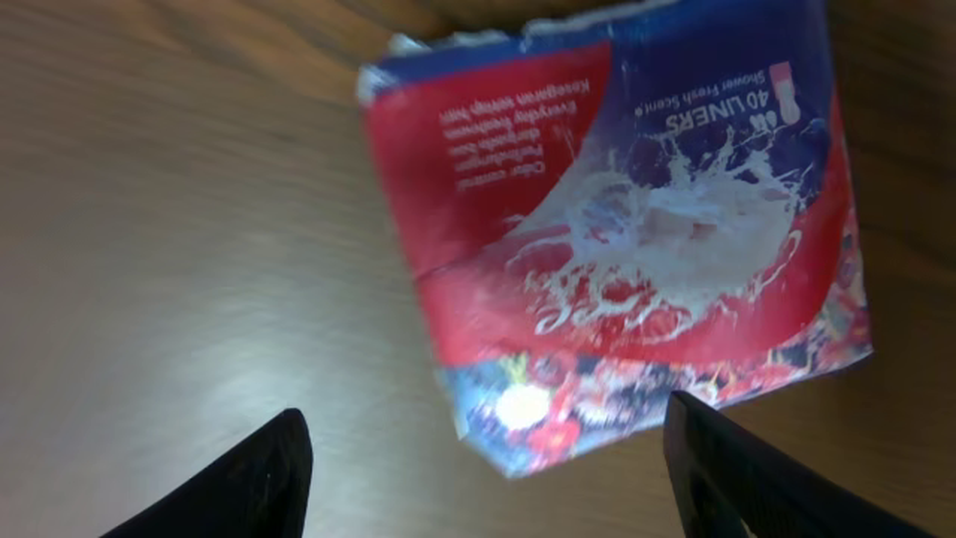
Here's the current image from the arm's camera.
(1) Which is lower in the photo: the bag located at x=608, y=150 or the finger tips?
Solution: the finger tips
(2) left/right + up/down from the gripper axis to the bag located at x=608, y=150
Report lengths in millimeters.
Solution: right: 37, up: 45
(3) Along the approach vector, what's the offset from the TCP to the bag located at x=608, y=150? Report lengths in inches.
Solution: 2.5
